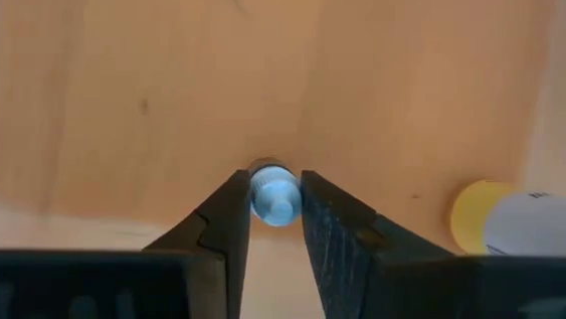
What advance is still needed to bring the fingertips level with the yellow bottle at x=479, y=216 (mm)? 13 millimetres.
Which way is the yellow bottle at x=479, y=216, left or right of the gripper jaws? Right.
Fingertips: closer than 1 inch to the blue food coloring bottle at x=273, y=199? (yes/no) Yes.
